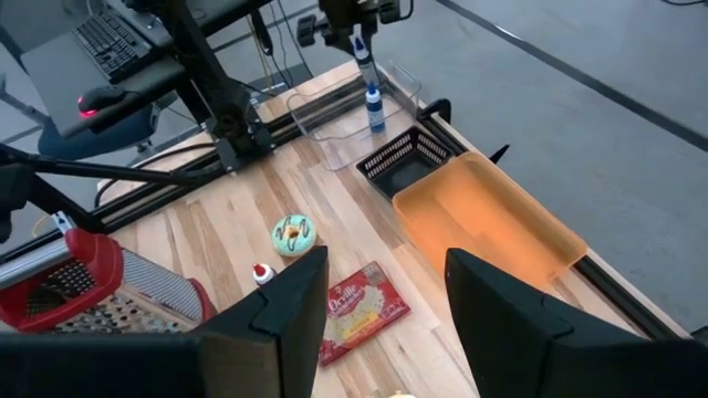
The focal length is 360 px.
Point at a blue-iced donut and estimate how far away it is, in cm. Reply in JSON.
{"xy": [293, 236], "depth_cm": 66.9}
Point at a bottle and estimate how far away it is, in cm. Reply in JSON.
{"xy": [374, 104], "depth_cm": 74.6}
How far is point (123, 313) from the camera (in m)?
0.435
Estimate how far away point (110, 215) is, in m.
0.791
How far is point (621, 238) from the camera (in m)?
1.440
